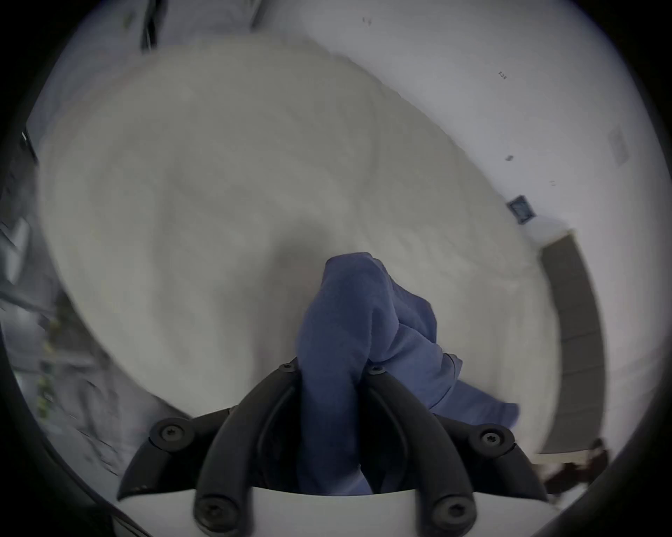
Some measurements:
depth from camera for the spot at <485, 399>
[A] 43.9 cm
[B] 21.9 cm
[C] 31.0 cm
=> [B]
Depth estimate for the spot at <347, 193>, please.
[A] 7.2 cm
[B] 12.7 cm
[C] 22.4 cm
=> [C]
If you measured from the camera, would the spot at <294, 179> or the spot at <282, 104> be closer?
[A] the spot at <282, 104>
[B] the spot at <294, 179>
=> [B]
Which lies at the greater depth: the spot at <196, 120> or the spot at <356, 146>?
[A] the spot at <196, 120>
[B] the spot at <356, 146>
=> [B]
